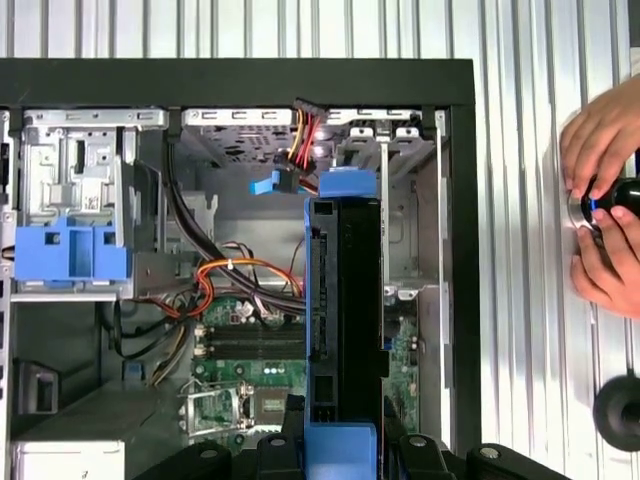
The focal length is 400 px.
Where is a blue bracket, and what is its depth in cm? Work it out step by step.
Location: (61, 254)
Opposite edges: (15, 252), (129, 252)
Span in pixels = 129 - 15 = 114 px
Actual span ≈ 8.3 cm
Depth = focal length · actual span / span in pixels = 400 · 8.3 / 114 = 29.1 cm
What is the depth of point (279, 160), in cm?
41.9
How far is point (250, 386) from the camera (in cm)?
42.8
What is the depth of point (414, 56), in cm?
46.9
